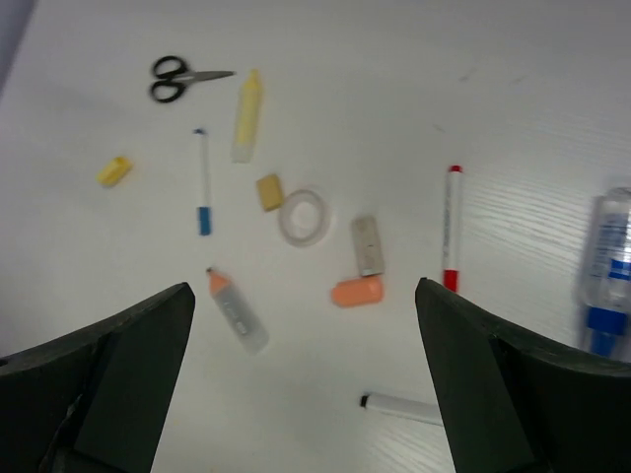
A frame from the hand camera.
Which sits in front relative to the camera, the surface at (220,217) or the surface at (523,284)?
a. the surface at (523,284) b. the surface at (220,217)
a. the surface at (523,284)
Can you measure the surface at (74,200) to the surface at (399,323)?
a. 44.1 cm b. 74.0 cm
a. 44.1 cm
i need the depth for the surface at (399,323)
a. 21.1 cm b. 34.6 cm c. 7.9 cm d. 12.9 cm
b. 34.6 cm
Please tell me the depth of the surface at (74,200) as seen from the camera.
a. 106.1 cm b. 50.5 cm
b. 50.5 cm
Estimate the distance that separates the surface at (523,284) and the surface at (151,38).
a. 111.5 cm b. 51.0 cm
b. 51.0 cm
